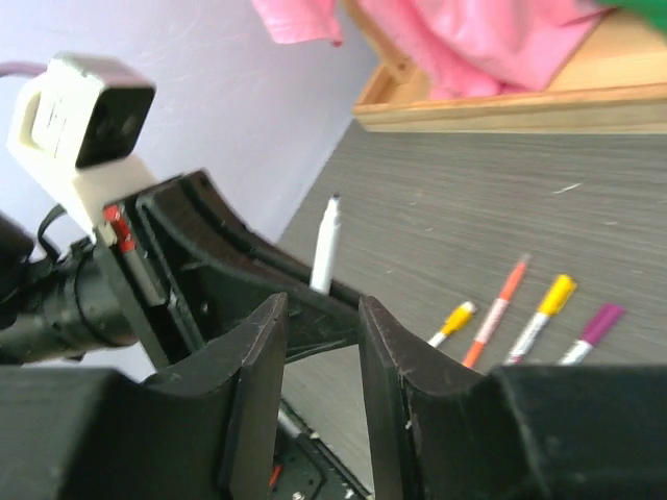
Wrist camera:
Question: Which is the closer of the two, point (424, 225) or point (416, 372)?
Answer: Should be point (416, 372).

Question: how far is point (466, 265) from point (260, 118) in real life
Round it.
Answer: Straight line: 45 cm.

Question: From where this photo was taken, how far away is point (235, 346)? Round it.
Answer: Looks like 9 cm.

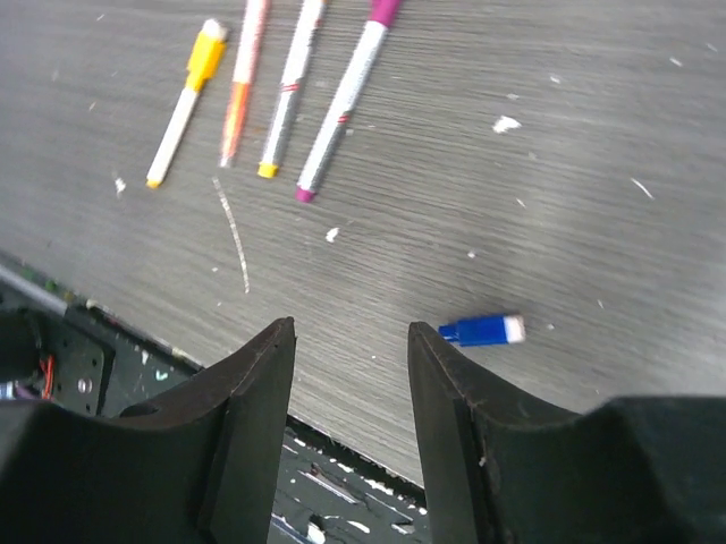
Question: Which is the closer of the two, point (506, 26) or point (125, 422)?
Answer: Should be point (125, 422).

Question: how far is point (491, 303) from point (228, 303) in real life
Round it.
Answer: Straight line: 17 cm.

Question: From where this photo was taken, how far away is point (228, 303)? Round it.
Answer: Looks like 29 cm.

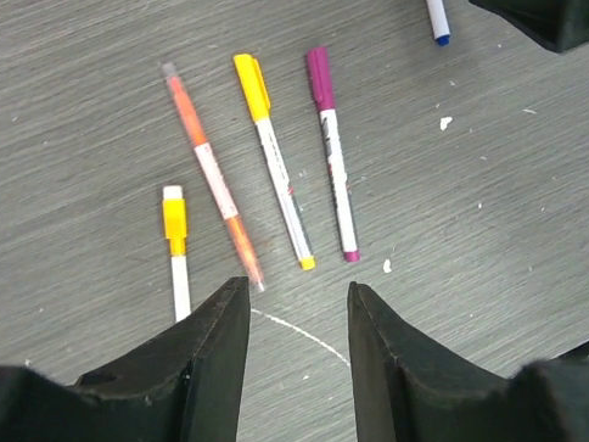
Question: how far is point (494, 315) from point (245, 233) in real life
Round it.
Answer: Straight line: 19 cm.

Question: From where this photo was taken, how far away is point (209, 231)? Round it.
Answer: Looks like 31 cm.

